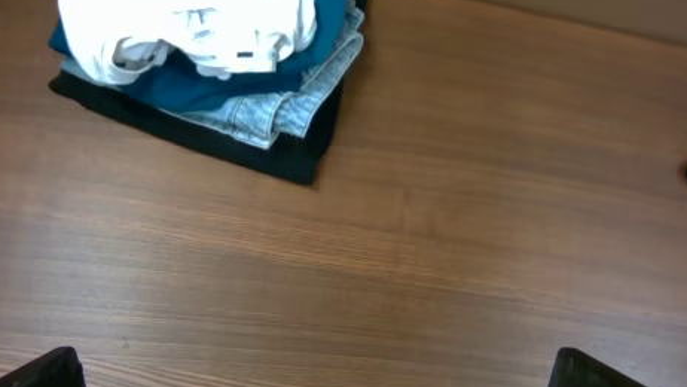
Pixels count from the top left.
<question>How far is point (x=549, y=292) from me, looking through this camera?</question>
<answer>~54.0 cm</answer>
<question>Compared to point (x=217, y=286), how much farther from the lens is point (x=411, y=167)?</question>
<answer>~7.7 cm</answer>
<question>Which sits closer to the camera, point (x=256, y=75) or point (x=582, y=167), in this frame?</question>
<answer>Point (x=256, y=75)</answer>
